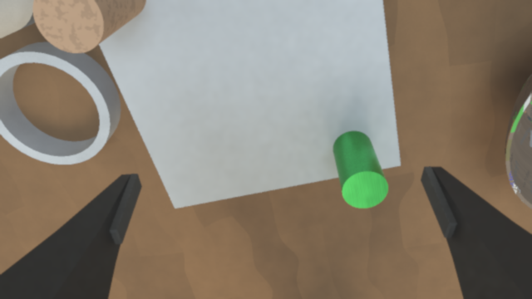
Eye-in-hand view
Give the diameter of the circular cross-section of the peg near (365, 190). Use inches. 1.0 inches
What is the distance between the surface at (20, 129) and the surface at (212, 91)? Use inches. 7.1 inches
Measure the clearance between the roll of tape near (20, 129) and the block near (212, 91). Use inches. 1.4 inches
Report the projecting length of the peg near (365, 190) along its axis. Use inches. 1.8 inches
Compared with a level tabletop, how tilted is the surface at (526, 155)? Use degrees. 57°
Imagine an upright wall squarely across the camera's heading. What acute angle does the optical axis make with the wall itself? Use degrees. 30°
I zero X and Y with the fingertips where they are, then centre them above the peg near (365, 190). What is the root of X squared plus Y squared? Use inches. 3.0 inches
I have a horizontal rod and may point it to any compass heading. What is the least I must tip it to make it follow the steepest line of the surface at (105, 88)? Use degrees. 90°
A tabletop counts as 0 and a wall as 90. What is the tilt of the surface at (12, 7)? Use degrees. 71°
